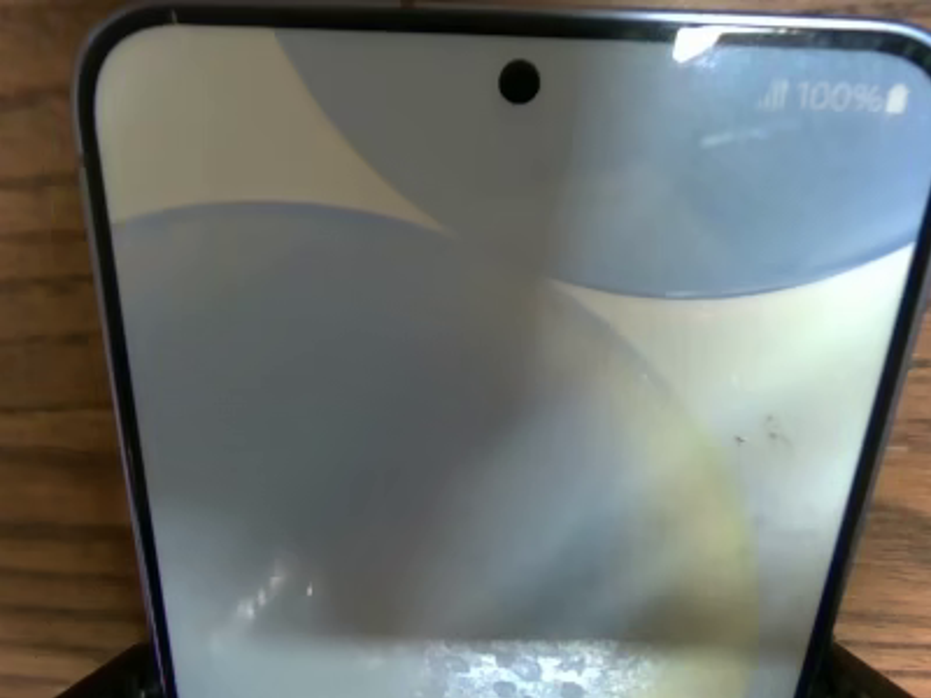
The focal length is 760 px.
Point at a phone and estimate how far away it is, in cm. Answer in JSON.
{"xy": [515, 247], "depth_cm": 6.4}
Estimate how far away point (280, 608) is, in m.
0.08
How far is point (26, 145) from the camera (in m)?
0.07
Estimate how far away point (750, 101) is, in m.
0.06
